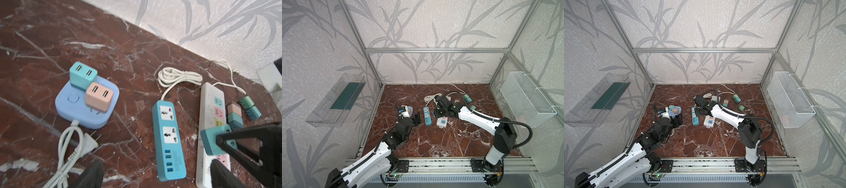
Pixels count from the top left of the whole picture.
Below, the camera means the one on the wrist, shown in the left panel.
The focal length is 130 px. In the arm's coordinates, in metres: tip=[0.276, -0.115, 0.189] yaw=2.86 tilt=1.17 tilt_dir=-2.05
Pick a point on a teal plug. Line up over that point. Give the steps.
Teal plug: at (209, 142)
Spot straight below the gripper: (109, 187)
Offset right in the image ~ 0.131 m
Offset up in the image ~ 0.055 m
Image right, in the arm's axes = (cos(yaw), sin(yaw)) = (cos(2.86), sin(2.86)) = (-0.961, 0.278)
Image up, in the arm's axes = (-sin(yaw), cos(yaw)) = (-0.278, -0.961)
Move = offset right * image right + offset up * image up = 0.131 * (-0.961, 0.278) + 0.055 * (-0.278, -0.961) = (-0.141, -0.016) m
New position = tip + move = (0.276, -0.115) + (-0.141, -0.016) = (0.135, -0.131) m
Distance to move = sqrt((-0.141)**2 + (-0.016)**2) = 0.142 m
Lined up before the move (within 0.02 m)? 0.142 >= 0.02, so no
